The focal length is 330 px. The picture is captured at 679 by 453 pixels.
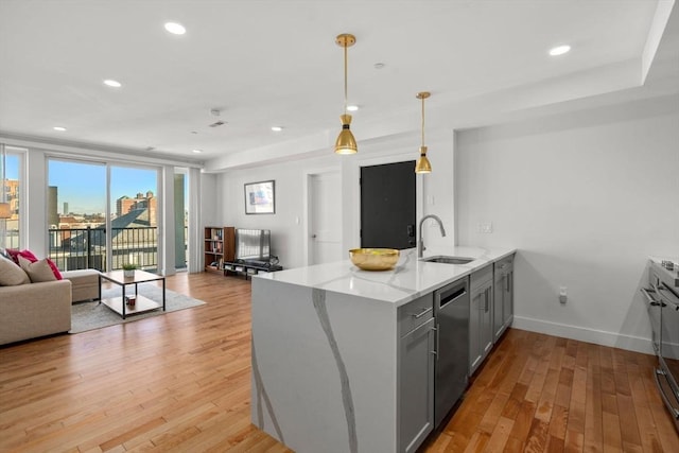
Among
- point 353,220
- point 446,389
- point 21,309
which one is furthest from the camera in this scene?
point 353,220

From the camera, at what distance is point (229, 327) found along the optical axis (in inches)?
147

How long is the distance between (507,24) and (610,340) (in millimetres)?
2923

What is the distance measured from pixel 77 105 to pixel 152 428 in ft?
12.0

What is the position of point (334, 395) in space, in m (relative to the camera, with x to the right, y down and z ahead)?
(-0.02, 0.80, 1.60)

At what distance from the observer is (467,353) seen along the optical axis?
226 centimetres

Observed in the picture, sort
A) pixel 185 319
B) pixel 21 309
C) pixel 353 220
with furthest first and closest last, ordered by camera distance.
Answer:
pixel 353 220
pixel 185 319
pixel 21 309

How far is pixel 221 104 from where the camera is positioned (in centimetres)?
378

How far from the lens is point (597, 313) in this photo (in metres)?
3.19

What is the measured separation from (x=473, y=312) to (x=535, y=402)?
0.67 meters

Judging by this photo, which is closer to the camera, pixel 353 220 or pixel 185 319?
pixel 185 319

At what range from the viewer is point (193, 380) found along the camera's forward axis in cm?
253

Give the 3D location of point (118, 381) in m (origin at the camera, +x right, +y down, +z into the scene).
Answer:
(-1.66, 1.16, 2.52)

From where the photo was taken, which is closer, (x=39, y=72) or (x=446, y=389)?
(x=446, y=389)

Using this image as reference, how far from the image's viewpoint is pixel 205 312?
4.32 metres

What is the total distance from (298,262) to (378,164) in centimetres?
265

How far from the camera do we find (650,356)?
9.51ft

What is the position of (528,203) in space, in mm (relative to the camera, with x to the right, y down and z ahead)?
(1987, -245, 3512)

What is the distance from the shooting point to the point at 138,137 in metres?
5.29

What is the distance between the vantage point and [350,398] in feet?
5.08

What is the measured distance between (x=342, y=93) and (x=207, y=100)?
1482mm

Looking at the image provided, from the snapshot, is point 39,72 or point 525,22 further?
point 39,72

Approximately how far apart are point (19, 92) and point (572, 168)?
5.59m
